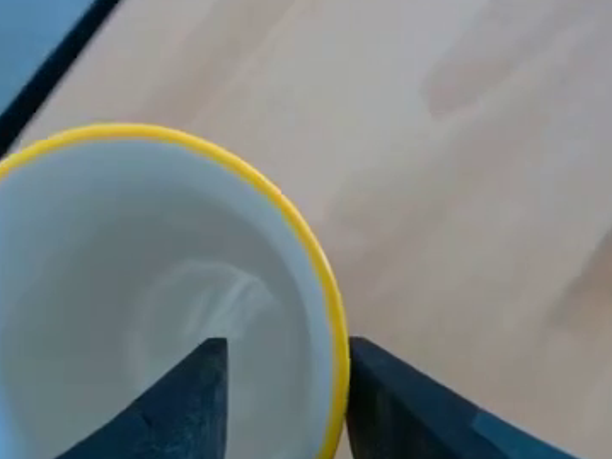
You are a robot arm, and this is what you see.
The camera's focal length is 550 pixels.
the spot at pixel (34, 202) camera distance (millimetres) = 98
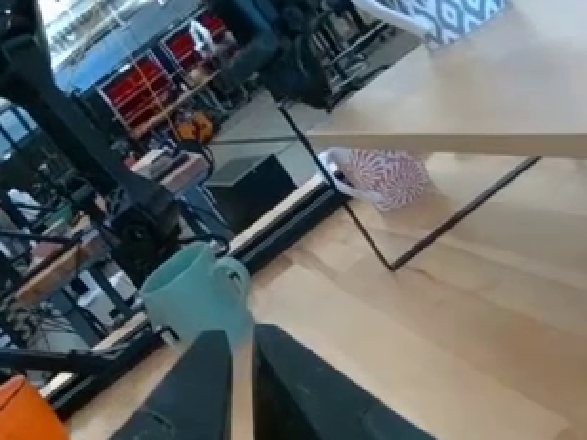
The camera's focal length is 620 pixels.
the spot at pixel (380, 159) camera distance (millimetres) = 674
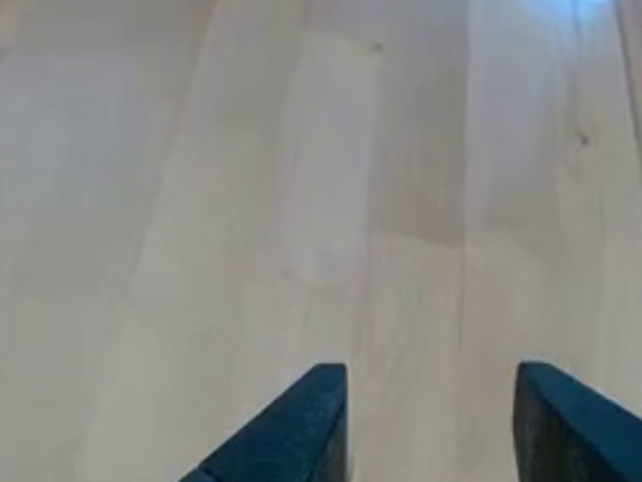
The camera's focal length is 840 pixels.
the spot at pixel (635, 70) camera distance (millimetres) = 491
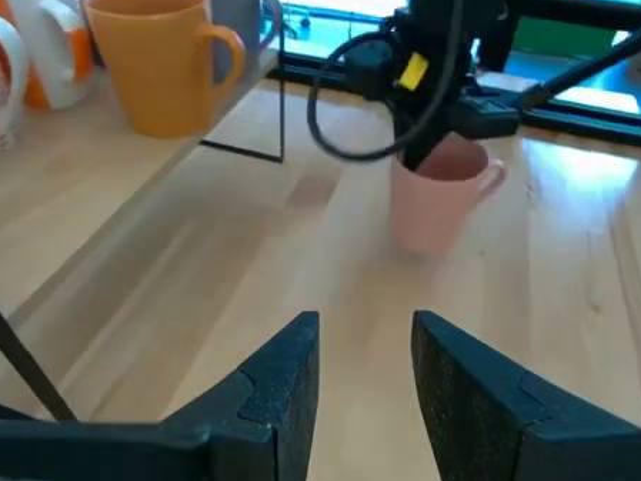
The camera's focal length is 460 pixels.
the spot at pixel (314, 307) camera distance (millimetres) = 449
